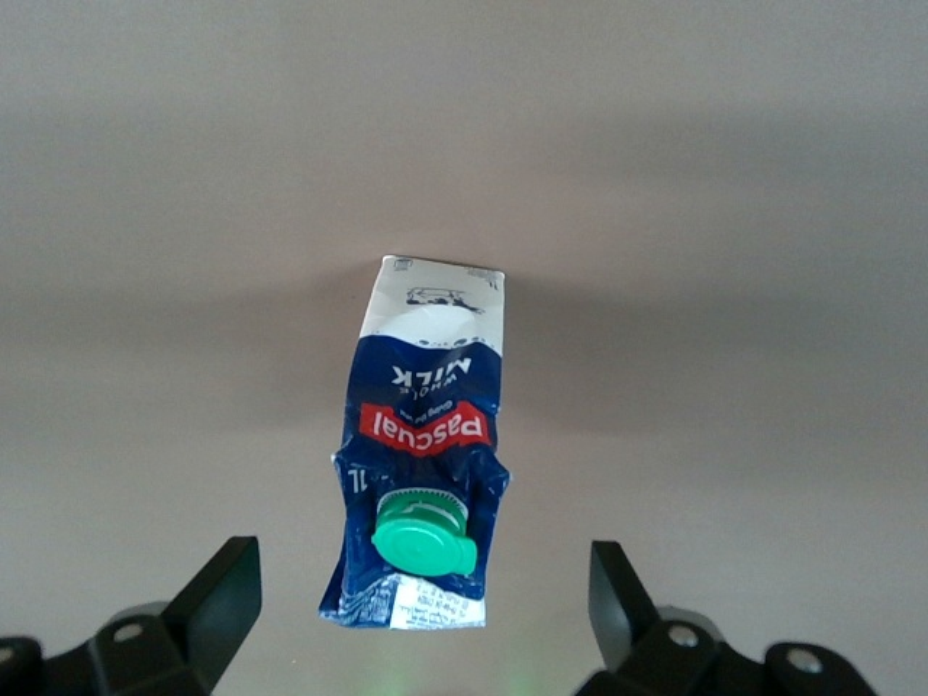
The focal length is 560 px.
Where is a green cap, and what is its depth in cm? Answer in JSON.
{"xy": [421, 532], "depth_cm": 17.9}
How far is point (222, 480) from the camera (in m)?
0.431
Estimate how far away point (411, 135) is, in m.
0.305
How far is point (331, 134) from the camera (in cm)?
30.6
